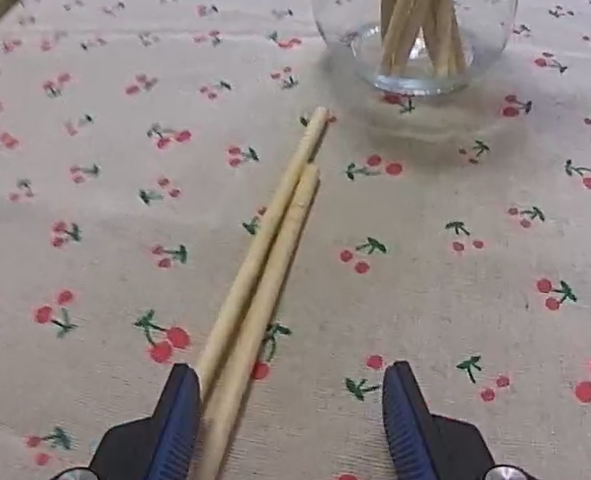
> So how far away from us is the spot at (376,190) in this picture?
18.0 centimeters from the camera.
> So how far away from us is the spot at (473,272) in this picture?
15.6 centimeters from the camera.
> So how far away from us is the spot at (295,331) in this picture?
14.9 centimeters from the camera.
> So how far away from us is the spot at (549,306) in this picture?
14.6 centimeters from the camera.
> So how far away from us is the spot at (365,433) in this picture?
12.8 centimeters from the camera.
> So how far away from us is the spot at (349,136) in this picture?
19.8 centimeters from the camera.
